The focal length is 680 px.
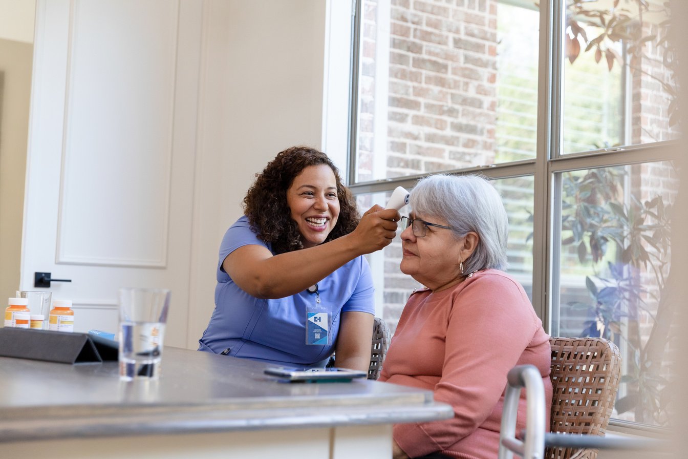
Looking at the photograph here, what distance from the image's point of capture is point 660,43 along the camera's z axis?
7.23 feet

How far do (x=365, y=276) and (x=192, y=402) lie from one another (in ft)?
4.86

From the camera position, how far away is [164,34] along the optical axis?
161 inches

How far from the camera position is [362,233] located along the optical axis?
6.01 ft

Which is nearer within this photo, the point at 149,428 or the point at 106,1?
the point at 149,428

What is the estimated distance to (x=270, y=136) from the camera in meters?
3.77

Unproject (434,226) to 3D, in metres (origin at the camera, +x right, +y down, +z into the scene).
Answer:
(0.24, -0.01, 1.79)

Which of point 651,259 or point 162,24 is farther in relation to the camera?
point 162,24

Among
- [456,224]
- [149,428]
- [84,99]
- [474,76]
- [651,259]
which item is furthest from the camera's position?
[84,99]

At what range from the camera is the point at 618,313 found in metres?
2.26

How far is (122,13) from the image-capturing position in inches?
156

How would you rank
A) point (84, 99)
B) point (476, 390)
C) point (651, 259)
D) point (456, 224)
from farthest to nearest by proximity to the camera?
point (84, 99), point (651, 259), point (456, 224), point (476, 390)

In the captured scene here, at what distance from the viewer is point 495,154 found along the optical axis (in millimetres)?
3014

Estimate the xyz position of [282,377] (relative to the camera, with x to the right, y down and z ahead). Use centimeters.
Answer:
(-10, 23, 107)

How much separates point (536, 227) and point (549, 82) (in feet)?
1.72

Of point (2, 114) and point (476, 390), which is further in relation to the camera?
point (2, 114)

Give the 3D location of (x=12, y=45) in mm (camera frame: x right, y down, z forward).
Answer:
(-1990, -1100, 4094)

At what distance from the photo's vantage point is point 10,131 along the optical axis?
13.3ft

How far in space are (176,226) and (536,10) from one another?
2419 mm

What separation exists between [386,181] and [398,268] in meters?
0.46

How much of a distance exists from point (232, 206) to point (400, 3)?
1503mm

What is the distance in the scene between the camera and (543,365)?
1.57 meters

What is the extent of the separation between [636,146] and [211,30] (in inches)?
113
